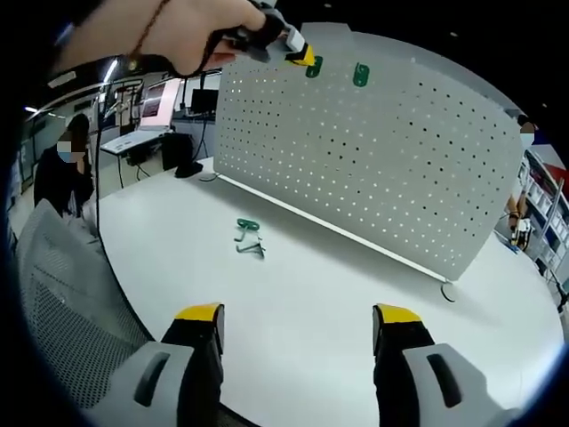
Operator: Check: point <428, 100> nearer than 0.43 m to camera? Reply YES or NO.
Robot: YES.
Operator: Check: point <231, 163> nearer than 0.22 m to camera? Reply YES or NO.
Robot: NO.
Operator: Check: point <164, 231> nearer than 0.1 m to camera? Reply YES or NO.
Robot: NO.
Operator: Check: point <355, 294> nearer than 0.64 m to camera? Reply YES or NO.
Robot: YES.
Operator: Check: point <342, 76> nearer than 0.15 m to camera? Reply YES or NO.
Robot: NO.
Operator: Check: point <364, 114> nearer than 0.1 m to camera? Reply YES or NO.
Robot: NO.
